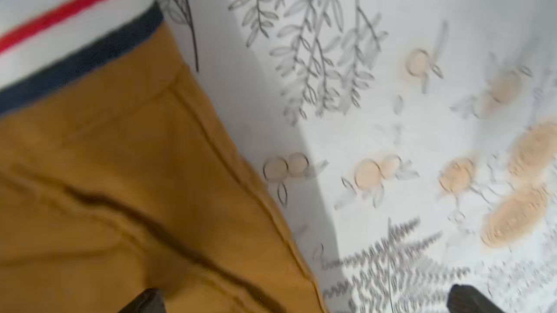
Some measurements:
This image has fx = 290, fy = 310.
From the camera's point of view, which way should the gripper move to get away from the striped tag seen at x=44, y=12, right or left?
right
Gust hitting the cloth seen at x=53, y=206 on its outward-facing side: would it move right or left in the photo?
right
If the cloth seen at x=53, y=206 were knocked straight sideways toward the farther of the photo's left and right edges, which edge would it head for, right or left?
right
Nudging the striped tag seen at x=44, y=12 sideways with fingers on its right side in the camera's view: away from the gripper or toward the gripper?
away from the gripper
